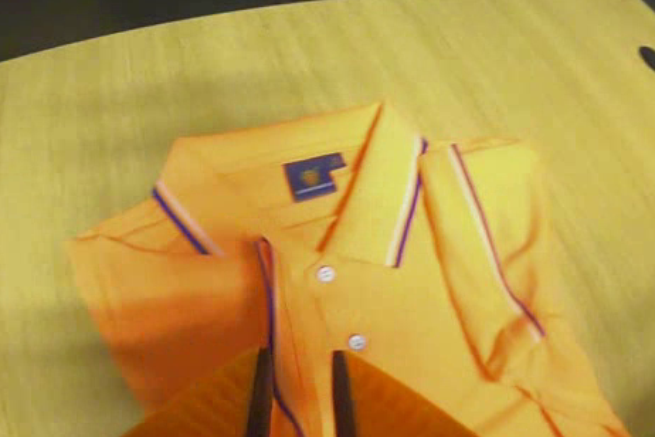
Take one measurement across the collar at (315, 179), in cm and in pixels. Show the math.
Physical size ≈ 14.8 cm
Opposite edges: (162, 170), (418, 185)
Apparent size = sqrt((418 - 162)^2 + (185 - 170)^2) = 256 px
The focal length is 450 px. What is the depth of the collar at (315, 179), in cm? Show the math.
Distance from the camera = focal length * physical size / apparent size = 450 * 14.8 / 256 = 26.0 cm
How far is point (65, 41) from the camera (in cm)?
34.5
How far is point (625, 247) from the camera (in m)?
0.26
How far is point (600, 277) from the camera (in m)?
0.24
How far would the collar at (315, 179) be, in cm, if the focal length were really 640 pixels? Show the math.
Distance from the camera = focal length * physical size / apparent size = 640 * 14.8 / 256 = 37.0 cm
